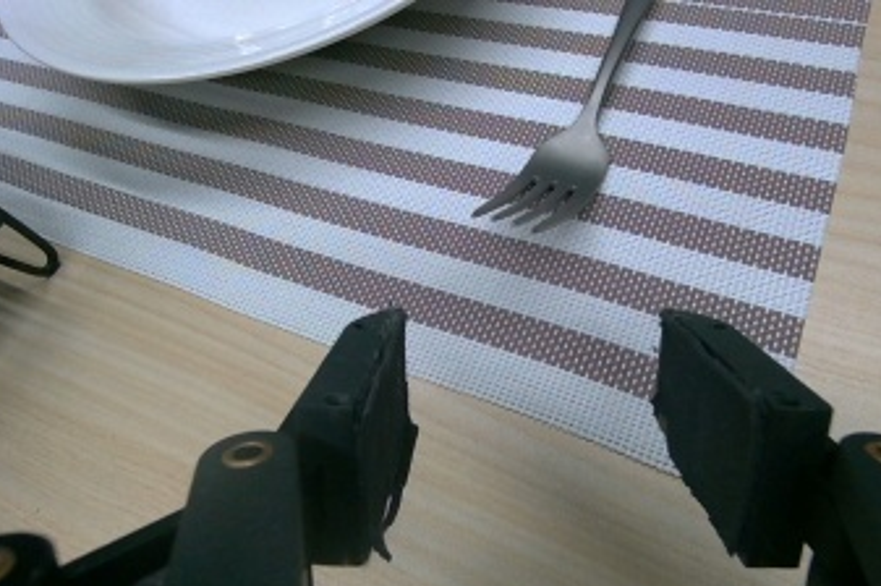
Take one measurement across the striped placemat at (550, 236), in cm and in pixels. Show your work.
Actual span ≈ 24.4 cm
Edge pixels: (53, 236), (822, 236)
Span in pixels = 822 - 53 = 769 px
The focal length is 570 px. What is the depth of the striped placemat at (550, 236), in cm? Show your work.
Distance from the camera = focal length · actual span / span in pixels = 570 · 24.4 / 769 = 18.1 cm
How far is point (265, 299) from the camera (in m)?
0.169
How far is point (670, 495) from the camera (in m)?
0.128
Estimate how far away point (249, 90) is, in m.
0.216
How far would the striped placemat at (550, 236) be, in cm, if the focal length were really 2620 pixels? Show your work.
Distance from the camera = focal length · actual span / span in pixels = 2620 · 24.4 / 769 = 83.1 cm
